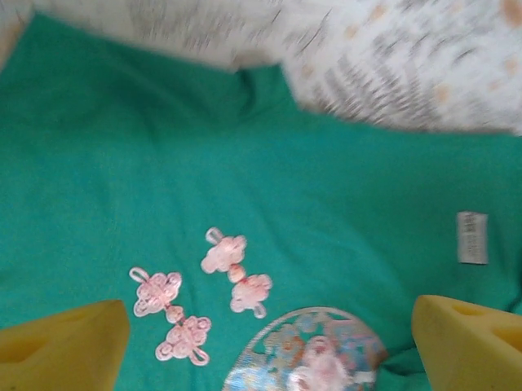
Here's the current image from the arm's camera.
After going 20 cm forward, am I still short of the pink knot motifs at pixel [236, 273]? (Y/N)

N

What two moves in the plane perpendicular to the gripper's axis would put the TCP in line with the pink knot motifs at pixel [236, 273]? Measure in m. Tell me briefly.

Shift 0.020 m to the left and 0.067 m down.

